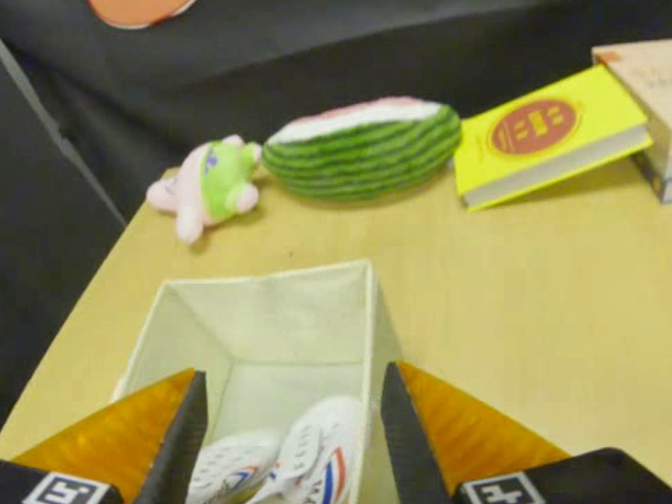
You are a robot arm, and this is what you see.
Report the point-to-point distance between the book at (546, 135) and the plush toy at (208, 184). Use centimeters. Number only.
48.9
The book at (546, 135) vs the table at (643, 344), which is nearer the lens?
table
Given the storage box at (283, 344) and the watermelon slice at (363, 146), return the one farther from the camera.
watermelon slice
